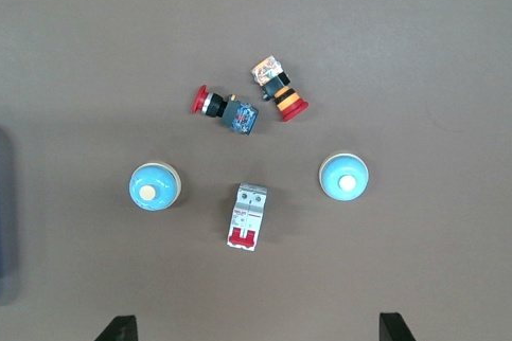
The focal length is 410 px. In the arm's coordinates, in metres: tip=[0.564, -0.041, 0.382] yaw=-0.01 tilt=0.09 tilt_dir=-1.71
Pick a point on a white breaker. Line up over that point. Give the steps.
White breaker: pixel (248, 210)
Going straight down, the gripper lands at: (277, 157)
Offset right in the image: about -0.034 m
Offset up in the image: about -0.055 m
Image right, in the arm's axes = (cos(yaw), sin(yaw)) = (cos(-0.01), sin(-0.01)) = (1.000, -0.010)
Image up, in the arm's axes = (-sin(yaw), cos(yaw)) = (0.010, 1.000)
Move = offset right * image right + offset up * image up = -0.034 * (1.000, -0.010) + (-0.055) * (0.010, 1.000) = (-0.035, -0.055) m
New position = tip + move = (0.564, -0.041) + (-0.035, -0.055) = (0.529, -0.096) m
Distance to move = sqrt((-0.035)^2 + (-0.055)^2) = 0.065 m
Lined up before the move (within 0.02 m)? 0.065 >= 0.02, so no
